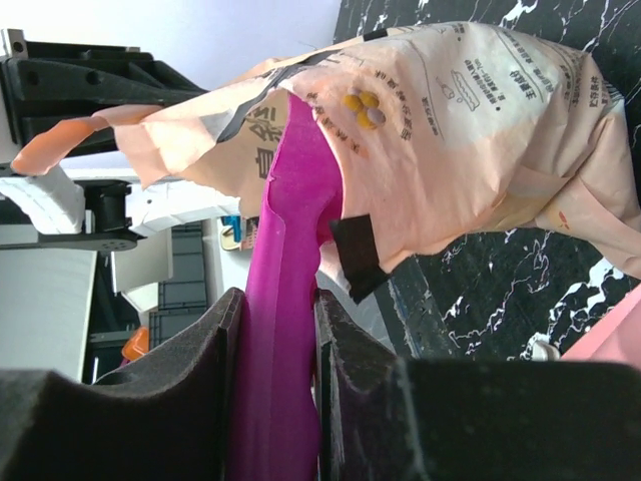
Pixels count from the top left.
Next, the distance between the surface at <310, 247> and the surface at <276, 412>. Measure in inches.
2.3
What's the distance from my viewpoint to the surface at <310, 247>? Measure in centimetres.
14.5
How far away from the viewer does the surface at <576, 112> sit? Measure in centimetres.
22.4
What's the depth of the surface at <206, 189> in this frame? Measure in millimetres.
590
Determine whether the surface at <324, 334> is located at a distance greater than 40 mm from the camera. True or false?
true
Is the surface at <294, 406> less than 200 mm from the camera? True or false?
true
